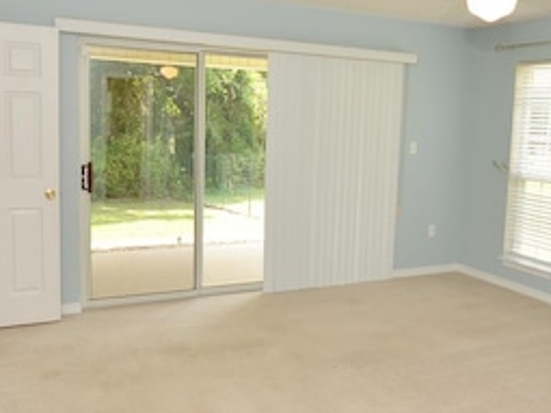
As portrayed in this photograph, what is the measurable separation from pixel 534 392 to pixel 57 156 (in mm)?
3401

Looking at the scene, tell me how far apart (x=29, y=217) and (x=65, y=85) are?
971 mm

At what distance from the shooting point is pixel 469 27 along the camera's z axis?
5.74 m

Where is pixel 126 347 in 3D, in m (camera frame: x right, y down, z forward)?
(-0.95, 0.89, 3.93)

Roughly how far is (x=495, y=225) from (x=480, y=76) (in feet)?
4.86

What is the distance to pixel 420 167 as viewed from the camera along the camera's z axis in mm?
5868

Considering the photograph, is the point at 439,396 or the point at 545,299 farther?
the point at 545,299

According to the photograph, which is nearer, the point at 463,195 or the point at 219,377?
the point at 219,377

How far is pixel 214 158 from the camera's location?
5.13 metres

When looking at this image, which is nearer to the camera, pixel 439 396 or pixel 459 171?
pixel 439 396

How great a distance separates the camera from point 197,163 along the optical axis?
487 centimetres

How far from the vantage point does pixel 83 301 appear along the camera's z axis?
15.1 feet

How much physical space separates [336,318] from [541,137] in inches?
98.7

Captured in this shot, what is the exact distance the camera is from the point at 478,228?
234 inches

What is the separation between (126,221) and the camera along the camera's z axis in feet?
16.6

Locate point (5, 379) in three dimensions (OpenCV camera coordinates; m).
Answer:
(-1.49, 0.95, 3.43)

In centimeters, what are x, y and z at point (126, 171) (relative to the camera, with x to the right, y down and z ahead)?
(-117, -28, 480)

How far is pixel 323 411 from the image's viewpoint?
3145 millimetres

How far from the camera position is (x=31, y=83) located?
13.3 feet

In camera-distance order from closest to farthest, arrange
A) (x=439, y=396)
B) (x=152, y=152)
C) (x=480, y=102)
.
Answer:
(x=439, y=396), (x=152, y=152), (x=480, y=102)

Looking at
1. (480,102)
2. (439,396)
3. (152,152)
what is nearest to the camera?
(439,396)

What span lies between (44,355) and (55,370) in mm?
257

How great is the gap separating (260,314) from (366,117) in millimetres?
2039
